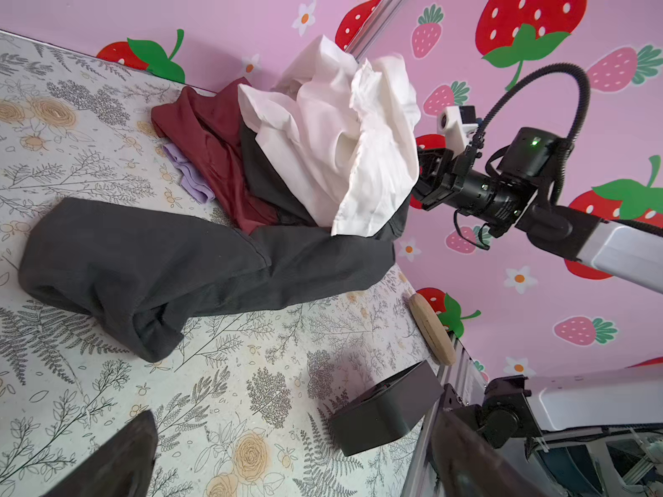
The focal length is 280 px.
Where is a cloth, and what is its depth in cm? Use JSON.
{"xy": [335, 121], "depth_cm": 33.8}
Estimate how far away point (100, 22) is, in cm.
38.1
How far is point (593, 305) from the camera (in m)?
0.596
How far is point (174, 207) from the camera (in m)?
0.362
